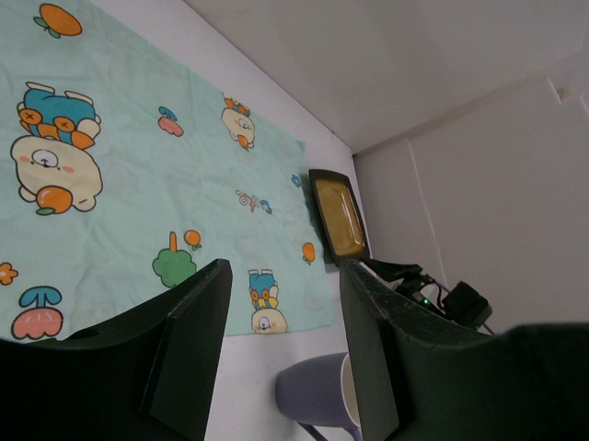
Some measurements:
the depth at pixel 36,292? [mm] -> It's about 260 mm away.
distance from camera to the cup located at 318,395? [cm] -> Approximately 40.8 cm.
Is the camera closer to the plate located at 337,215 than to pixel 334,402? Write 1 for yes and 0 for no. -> 0
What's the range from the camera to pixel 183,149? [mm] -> Approximately 433 mm.
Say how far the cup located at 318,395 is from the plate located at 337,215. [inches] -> Straight line: 16.2 in.
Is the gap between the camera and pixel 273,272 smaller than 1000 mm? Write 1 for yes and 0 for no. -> 1
